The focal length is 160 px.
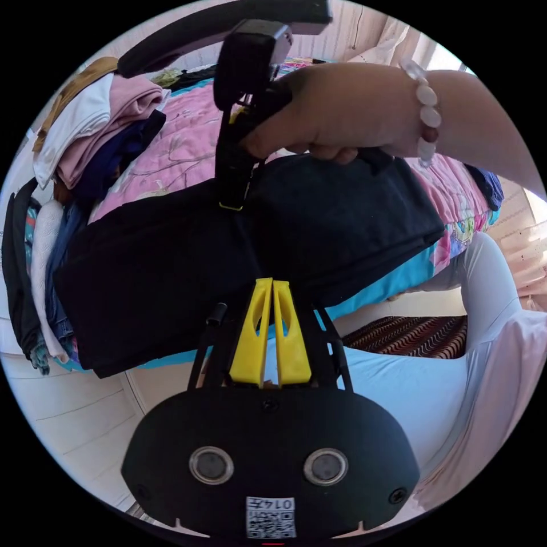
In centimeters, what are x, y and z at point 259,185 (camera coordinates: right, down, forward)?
(-1.6, -10.4, 17.5)

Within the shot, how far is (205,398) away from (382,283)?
0.311 meters

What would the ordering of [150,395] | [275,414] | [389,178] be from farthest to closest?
[150,395], [389,178], [275,414]

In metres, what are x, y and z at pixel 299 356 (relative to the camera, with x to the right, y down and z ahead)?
(0.012, 0.038, 0.067)

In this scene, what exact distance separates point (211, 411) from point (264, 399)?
19 millimetres

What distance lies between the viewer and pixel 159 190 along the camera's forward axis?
20.5 cm

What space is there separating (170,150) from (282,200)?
0.286 m

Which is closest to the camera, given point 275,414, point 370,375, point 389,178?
point 275,414

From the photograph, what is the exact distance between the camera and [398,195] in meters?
0.202

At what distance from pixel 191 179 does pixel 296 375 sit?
280mm

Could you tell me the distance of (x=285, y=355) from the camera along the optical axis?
69 mm

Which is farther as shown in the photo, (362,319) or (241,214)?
(362,319)

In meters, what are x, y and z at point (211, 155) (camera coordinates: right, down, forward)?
(-0.106, -0.202, 0.220)

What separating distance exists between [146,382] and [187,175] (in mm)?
1280

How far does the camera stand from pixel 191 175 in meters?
0.212

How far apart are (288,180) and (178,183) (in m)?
0.174

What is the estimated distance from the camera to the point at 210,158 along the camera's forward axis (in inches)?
8.63

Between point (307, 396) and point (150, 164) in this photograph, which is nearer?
point (307, 396)

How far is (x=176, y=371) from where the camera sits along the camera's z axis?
2.513ft

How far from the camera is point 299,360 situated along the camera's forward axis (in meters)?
0.066

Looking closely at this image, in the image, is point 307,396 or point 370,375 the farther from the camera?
point 370,375

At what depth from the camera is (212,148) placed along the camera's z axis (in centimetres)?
22.3
